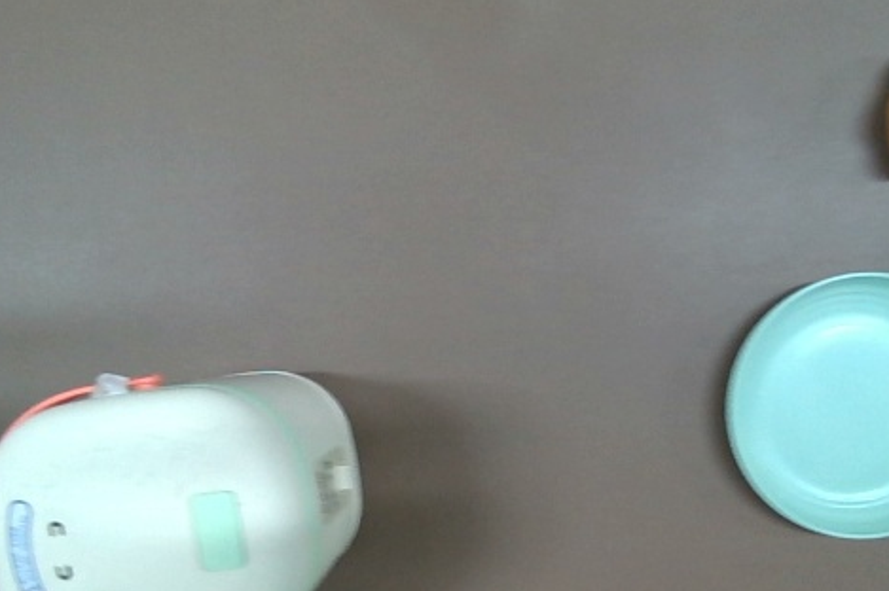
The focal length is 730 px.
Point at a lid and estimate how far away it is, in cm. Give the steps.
Position in the image: (867, 406)
Edge pixels: (866, 273), (866, 537)
Size in the image = 537 − 273 = 264 px
Real size ≈ 19.9 cm
Distance from the camera = focal length × real size ÷ size in the image = 730 × 19.9 ÷ 264 = 55.0 cm
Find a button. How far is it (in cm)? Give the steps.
Position in the image: (213, 527)
Edge pixels: (212, 493), (223, 570)
Size in the image = √((223 − 212)² + (570 − 493)²) = 78 px
Real size ≈ 4.4 cm
Distance from the camera = focal length × real size ÷ size in the image = 730 × 4.4 ÷ 78 = 41.2 cm
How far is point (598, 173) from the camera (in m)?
0.560
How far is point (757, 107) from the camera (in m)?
0.549
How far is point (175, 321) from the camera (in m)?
0.588
